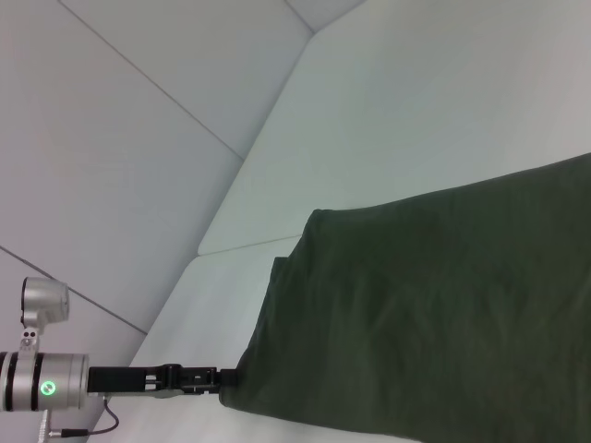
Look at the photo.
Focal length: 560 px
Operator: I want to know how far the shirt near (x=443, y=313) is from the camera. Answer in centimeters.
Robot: approximately 48.1 cm
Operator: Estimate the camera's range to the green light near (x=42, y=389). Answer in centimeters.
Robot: approximately 50.5 cm
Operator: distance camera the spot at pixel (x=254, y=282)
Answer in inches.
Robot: approximately 30.6 in
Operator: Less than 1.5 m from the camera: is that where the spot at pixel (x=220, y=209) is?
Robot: yes
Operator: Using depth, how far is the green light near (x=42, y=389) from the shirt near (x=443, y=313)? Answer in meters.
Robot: approximately 0.361 m
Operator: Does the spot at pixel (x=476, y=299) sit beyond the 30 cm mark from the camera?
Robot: yes
